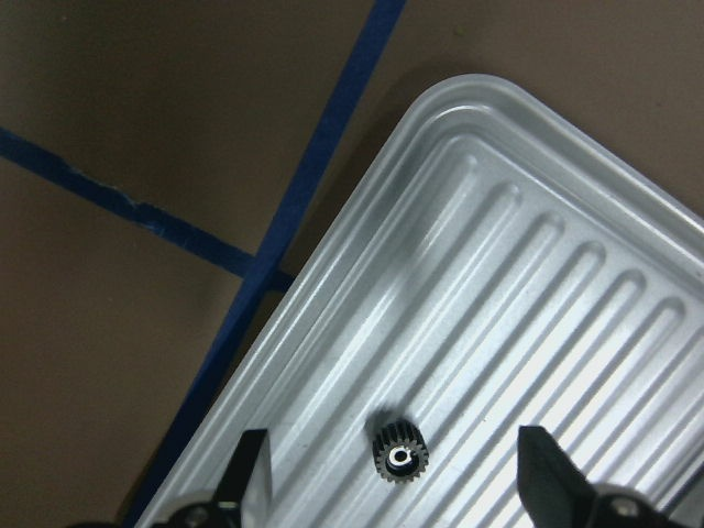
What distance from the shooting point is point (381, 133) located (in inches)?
7.44

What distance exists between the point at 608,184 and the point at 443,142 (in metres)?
0.063

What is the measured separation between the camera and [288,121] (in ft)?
0.616

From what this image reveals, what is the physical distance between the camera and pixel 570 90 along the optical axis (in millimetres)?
186

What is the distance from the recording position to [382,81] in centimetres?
18.5

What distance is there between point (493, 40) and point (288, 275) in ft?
0.375

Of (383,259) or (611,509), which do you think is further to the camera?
(383,259)

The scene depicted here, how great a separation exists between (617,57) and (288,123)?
12.1cm

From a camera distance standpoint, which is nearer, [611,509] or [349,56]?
[611,509]

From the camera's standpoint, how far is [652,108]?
7.34 inches

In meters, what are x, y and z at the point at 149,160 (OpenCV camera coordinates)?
(-0.076, -0.039, 0.191)

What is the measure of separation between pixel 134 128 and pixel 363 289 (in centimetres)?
10.4

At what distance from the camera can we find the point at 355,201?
0.185m

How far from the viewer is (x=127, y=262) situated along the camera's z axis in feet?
0.649

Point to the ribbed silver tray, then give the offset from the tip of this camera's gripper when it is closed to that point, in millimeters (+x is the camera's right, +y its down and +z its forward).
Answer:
(528,307), offset (56, -41, 40)

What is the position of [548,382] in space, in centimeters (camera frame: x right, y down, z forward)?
(7.8, 4.8, 20.6)

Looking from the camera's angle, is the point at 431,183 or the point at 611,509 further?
the point at 431,183

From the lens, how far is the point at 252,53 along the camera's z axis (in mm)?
183
